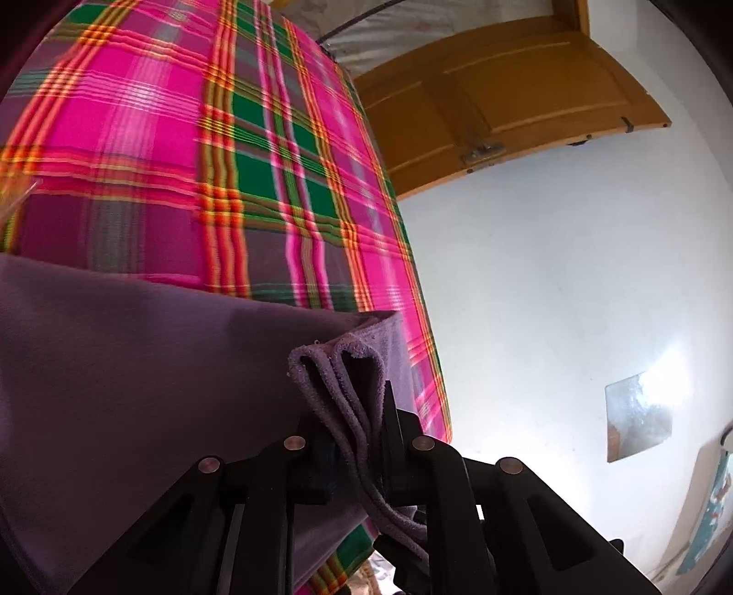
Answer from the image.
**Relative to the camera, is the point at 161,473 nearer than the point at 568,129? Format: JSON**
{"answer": true}

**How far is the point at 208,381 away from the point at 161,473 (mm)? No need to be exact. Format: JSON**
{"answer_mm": 45}

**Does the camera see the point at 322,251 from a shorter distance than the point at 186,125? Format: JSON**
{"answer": false}

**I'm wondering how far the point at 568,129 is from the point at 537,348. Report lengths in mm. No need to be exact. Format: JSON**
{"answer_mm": 958}

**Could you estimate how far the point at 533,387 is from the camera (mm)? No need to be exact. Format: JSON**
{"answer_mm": 1067}

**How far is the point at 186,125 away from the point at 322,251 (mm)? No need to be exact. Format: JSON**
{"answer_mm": 144}

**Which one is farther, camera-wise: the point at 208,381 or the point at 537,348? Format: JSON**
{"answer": "point at 537,348"}

